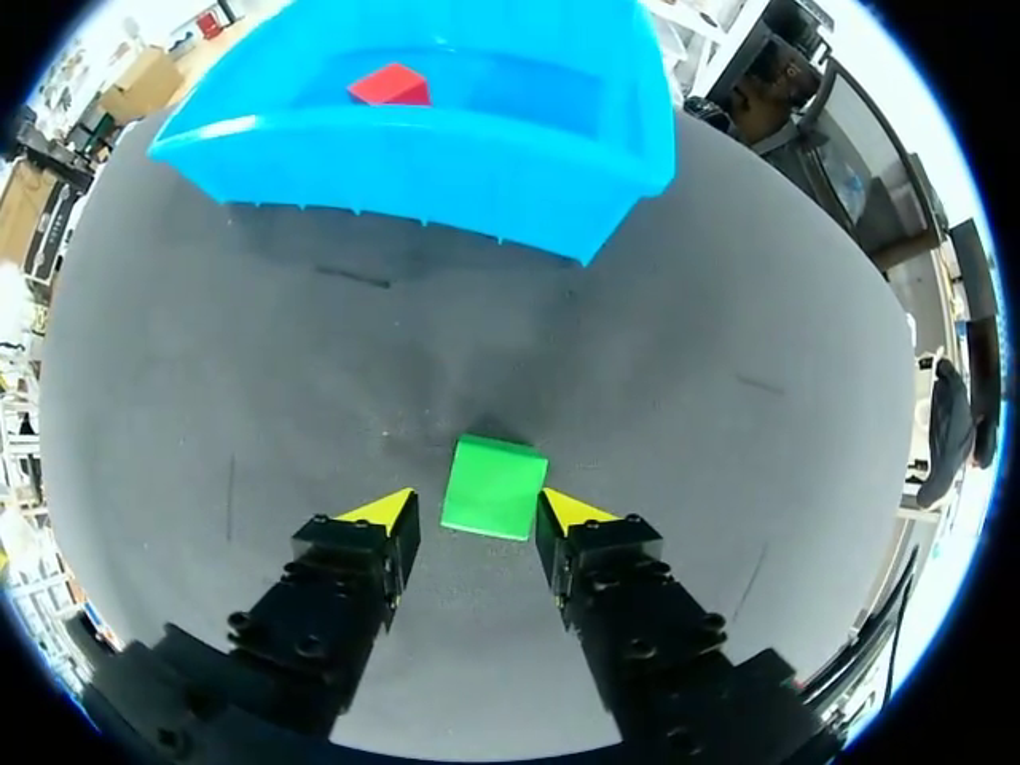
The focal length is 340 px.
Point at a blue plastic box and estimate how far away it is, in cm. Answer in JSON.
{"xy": [544, 136], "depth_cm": 6.7}
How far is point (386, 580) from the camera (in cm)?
7.1
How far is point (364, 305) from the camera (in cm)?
13.1
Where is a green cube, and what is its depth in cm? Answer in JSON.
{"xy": [498, 477], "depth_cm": 9.9}
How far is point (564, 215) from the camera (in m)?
0.10
